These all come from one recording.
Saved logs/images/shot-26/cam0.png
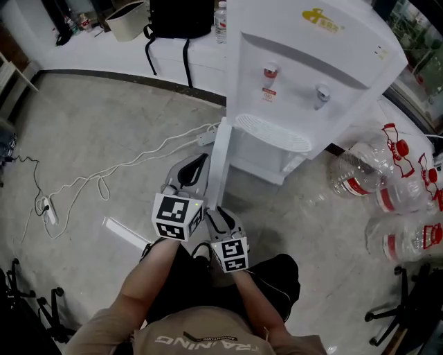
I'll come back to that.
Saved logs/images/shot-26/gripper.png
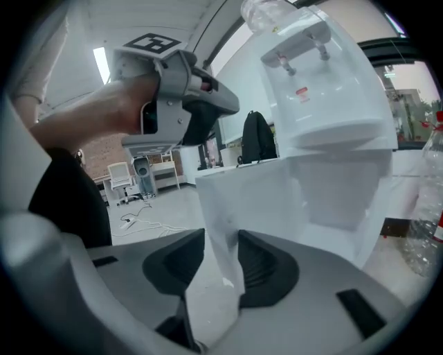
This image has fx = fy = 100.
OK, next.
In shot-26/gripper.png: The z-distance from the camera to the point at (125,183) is 1.91 meters.
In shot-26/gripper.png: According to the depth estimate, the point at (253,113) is 0.88 meters from the camera.
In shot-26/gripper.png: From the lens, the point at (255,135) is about 0.84 meters away.
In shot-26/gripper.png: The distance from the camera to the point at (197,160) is 2.43 meters.
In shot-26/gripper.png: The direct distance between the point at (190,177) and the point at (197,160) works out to 0.48 meters.
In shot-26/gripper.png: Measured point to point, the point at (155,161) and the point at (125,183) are 1.04 meters apart.
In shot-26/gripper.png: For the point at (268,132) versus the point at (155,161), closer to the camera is the point at (268,132).
